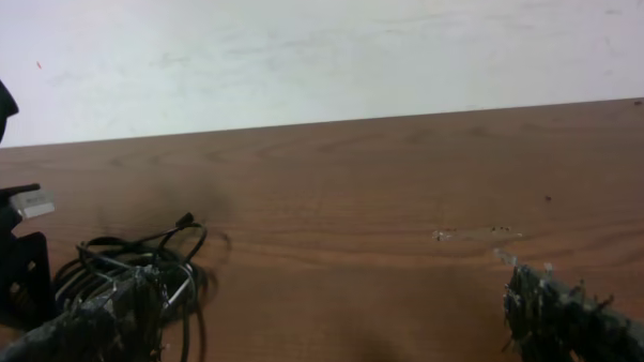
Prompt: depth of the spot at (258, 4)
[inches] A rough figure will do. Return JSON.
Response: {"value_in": 21}

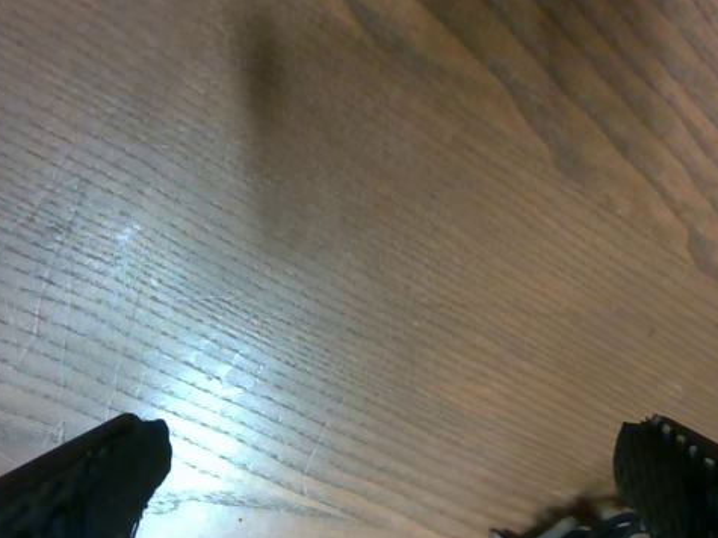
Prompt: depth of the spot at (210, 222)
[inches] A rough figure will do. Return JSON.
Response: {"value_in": 7}

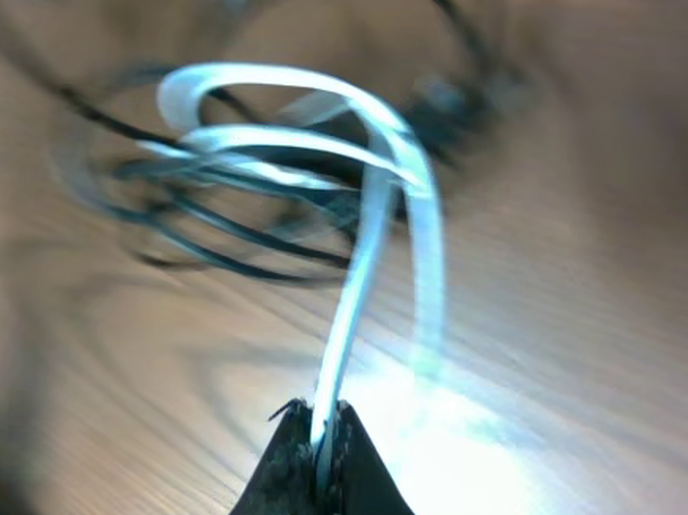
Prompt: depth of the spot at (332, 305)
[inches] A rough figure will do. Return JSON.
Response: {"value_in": 10}

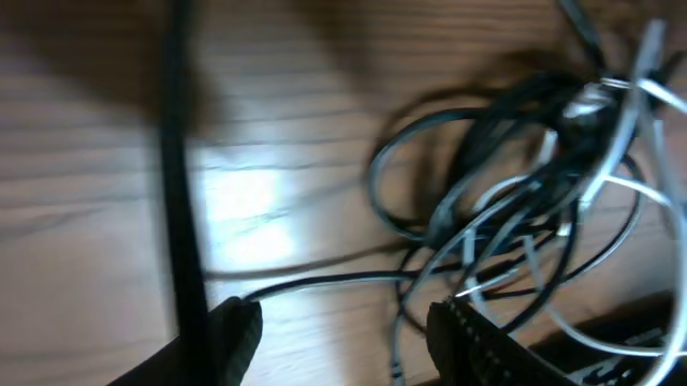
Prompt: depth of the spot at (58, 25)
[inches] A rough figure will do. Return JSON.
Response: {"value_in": 4}

